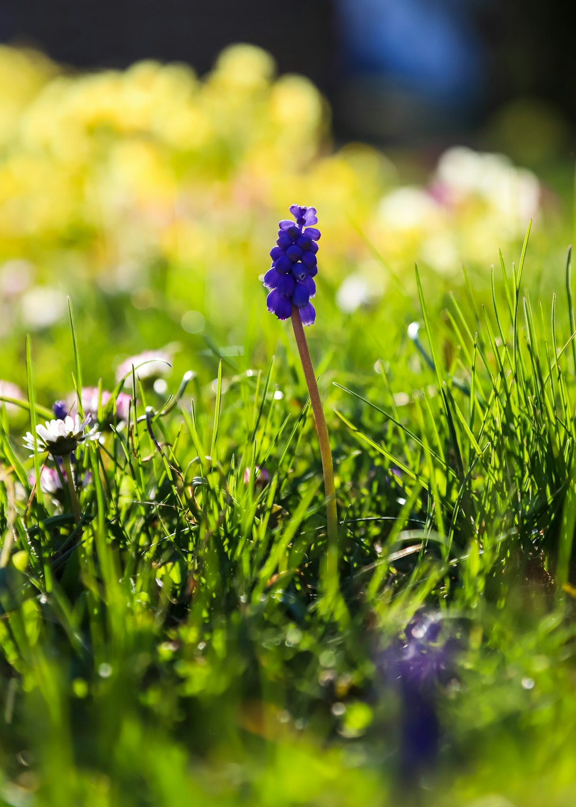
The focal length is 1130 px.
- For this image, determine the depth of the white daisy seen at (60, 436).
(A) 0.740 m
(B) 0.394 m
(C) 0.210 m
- (B) 0.394 m
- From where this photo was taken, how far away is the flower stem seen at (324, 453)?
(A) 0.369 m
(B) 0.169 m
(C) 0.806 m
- (A) 0.369 m
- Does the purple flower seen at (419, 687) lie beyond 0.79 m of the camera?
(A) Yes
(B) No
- (B) No
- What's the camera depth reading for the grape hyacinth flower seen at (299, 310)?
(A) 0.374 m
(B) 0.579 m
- (A) 0.374 m
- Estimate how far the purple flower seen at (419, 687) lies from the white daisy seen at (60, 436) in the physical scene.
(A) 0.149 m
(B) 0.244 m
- (A) 0.149 m
